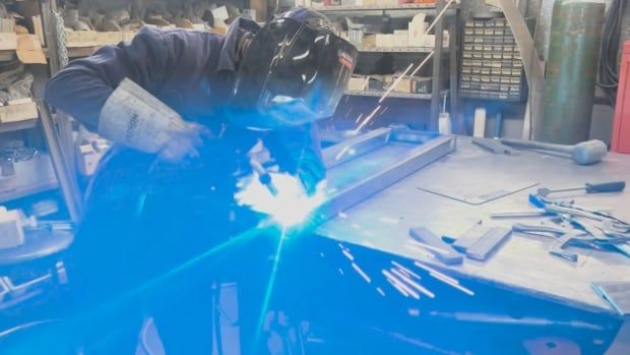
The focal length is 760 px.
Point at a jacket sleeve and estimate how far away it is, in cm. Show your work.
Pixel: (109, 73)
Endpoints: (51, 104), (171, 43)
Size in the image = √((171 − 51)² + (104 − 43)²) = 135 px
Actual size ≈ 36.1 cm
Distance from the camera = focal length × actual size ÷ size in the image = 760 × 36.1 ÷ 135 = 203.2 cm
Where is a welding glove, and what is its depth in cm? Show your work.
Pixel: (148, 124)
Endpoints: (105, 104), (198, 146)
Size in the image = √((198 − 105)² + (146 − 104)²) = 102 px
Actual size ≈ 25.3 cm
Distance from the camera = focal length × actual size ÷ size in the image = 760 × 25.3 ÷ 102 = 188.5 cm
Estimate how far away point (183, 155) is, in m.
1.897
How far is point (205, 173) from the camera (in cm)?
204.3
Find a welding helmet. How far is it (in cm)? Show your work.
Pixel: (292, 72)
Endpoints: (238, 124), (334, 31)
Size in the image = √((334 − 238)² + (124 − 31)²) = 134 px
Actual size ≈ 34.5 cm
Distance from the camera = focal length × actual size ÷ size in the image = 760 × 34.5 ÷ 134 = 195.7 cm
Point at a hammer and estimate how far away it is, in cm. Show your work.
Pixel: (573, 151)
Endpoints: (501, 141), (606, 153)
Size in the image = √((606 − 501)² + (153 − 141)²) = 106 px
Actual size ≈ 31.7 cm
Distance from the camera = focal length × actual size ÷ size in the image = 760 × 31.7 ÷ 106 = 227.3 cm
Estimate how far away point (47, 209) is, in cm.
337.3
